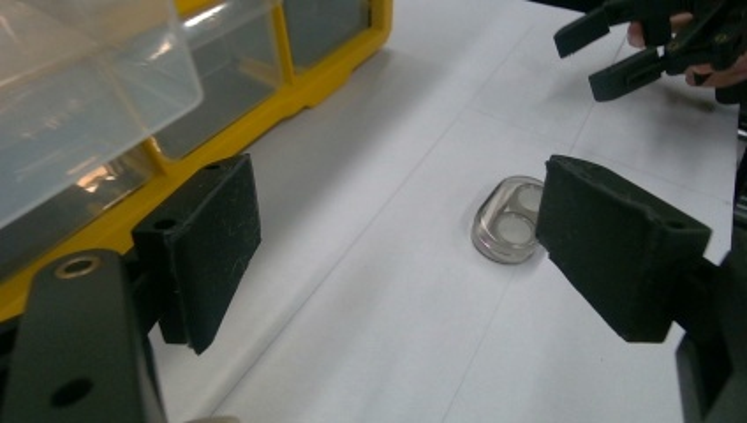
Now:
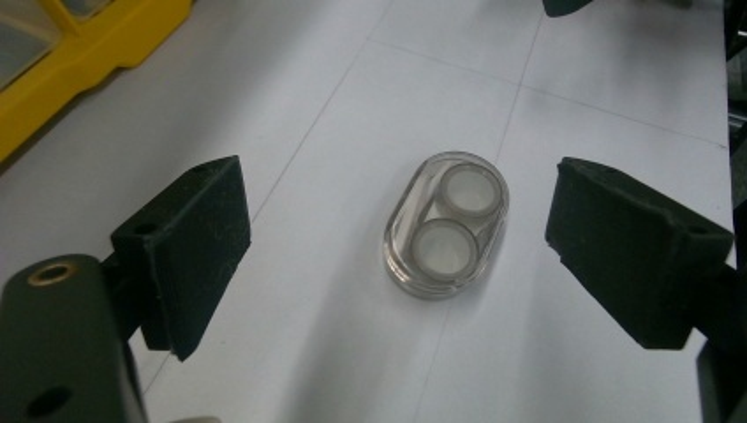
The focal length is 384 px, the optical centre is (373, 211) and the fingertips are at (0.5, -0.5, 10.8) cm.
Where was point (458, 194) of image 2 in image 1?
[526, 201]
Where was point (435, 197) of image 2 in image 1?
[510, 201]
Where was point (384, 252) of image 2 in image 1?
[474, 228]
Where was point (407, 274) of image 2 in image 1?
[490, 240]
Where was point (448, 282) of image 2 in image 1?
[516, 247]
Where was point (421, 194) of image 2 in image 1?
[500, 199]
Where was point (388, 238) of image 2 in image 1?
[478, 219]
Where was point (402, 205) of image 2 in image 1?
[486, 204]
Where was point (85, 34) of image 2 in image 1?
[296, 84]
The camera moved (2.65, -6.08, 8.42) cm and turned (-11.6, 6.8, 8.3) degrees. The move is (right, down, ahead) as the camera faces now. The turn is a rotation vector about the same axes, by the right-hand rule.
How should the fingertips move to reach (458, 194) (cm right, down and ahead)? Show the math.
Match in image 1: (526, 201)
Lens distortion: small
With the camera's turn undone = (526, 201) rotated by (11.6, -6.8, -8.3) degrees = (471, 105)
Parallax in y = 105 - 194 = -89 px
Pixels from centre = 105 - 211 = -106 px
Depth = (focal length × move down - pixels from centre × move ahead) / parallax = (384 × (-6.08) - (-106) × 8.42) / (-89) = (-2334.72 - (-892.52)) / (-89) = -1442.2 / (-89) = 16.2 cm
Right of the camera = (x - centre x) × depth / focal length = (458 - 373) × 16.2 / 384 = 3.6 cm
Down from the camera = (y - centre y) × depth / focal length = (194 - 211) × 16.2 / 384 = -0.7 cm
Offset = (right, down, depth) - fingertips = (3.6, -0.7, 16.2) - (0.5, -0.5, 10.8) = (3.1, -0.2, 5.4) cm
Between the fingers? no
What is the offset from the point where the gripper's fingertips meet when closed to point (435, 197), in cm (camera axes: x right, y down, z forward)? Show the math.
Match in image 1: (510, 201)
Lens distortion: small
With the camera's turn undone = (510, 201) rotated by (11.6, -6.8, -8.3) degrees = (455, 107)
Parallax in y = 107 - 197 = -90 px
Pixels from centre = 107 - 211 = -104 px
Depth = (focal length × move down - pixels from centre × move ahead) / parallax = (384 × (-6.08) - (-104) × 8.42) / (-90) = (-2334.72 - (-875.68)) / (-90) = -1459.04 / (-90) = 16.2 cm
Right of the camera = (x - centre x) × depth / focal length = (435 - 373) × 16.2 / 384 = 2.6 cm
Down from the camera = (y - centre y) × depth / focal length = (197 - 211) × 16.2 / 384 = -0.6 cm
Offset = (right, down, depth) - fingertips = (2.6, -0.6, 16.2) - (0.5, -0.5, 10.8) = (2.1, -0.1, 5.4) cm
Between the fingers? no
